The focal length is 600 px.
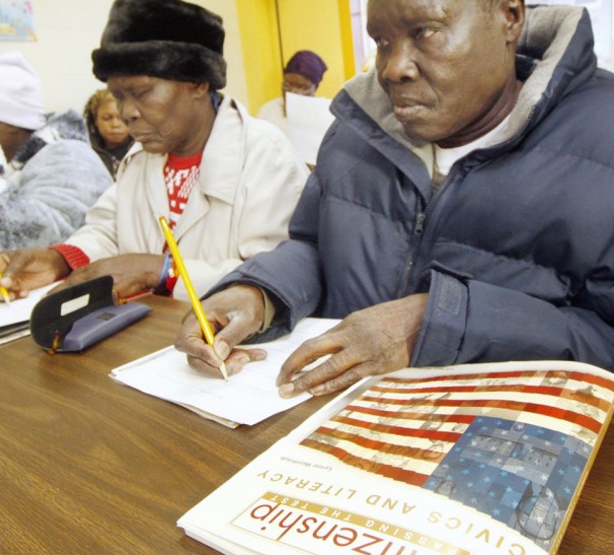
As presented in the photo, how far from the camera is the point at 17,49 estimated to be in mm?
2614

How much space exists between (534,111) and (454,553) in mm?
650

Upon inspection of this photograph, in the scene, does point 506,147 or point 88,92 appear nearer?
point 506,147

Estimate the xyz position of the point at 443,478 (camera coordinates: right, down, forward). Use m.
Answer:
(0.10, 0.15, 0.46)

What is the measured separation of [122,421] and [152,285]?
684 mm

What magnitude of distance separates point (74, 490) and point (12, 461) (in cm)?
11

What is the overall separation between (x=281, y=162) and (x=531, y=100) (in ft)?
2.64

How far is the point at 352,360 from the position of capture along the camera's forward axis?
68cm

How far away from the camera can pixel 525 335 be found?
2.35ft

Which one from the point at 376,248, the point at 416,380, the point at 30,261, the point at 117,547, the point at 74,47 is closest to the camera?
the point at 117,547

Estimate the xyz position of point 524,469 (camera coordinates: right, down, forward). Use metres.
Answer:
(0.16, 0.14, 0.45)

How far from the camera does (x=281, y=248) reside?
1.12 m

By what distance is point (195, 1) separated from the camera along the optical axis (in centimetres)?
343

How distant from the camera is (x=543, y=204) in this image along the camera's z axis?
33.4 inches

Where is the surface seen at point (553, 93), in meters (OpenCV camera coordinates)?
(0.35, -0.26, 0.85)

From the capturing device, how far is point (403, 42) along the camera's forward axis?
886mm

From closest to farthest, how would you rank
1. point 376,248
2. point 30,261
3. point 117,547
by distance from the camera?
1. point 117,547
2. point 376,248
3. point 30,261

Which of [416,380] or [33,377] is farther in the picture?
[33,377]

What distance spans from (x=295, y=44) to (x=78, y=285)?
3578 millimetres

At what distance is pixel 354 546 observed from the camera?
1.35ft

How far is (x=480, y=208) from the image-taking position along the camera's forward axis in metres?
0.90

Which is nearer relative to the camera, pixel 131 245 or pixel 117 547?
pixel 117 547

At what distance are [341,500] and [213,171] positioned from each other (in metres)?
1.15
